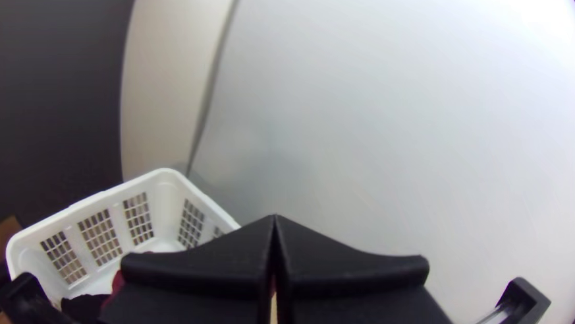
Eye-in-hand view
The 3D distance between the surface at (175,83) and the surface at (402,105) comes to 0.637 metres.
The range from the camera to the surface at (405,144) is 0.421 metres.
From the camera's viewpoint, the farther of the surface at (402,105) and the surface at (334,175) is the surface at (334,175).
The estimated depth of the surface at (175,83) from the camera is 0.627 metres.
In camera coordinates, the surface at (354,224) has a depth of 0.530 metres.
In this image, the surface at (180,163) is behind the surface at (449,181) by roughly 0.337 metres.
